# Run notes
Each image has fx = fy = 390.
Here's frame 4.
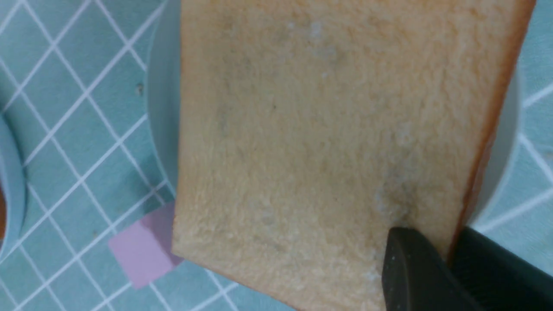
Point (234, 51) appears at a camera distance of 131 mm.
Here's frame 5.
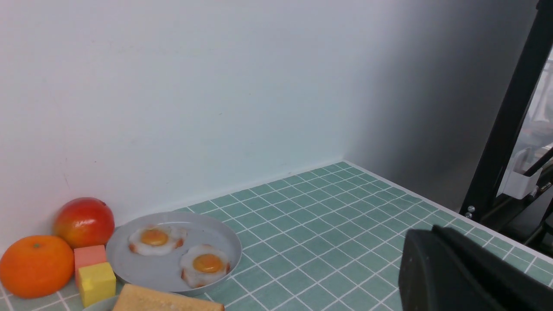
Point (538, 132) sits 946 mm from the camera.
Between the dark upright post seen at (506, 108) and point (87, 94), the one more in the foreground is point (87, 94).
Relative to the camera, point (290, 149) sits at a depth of 834 mm.
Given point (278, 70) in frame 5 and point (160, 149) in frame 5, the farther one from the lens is point (278, 70) in frame 5.
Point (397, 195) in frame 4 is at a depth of 117 mm.
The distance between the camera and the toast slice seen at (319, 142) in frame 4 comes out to 128 mm.
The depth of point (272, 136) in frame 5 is 775 mm.
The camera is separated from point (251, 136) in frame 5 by 734 mm.
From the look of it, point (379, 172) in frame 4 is 120 mm from the camera.
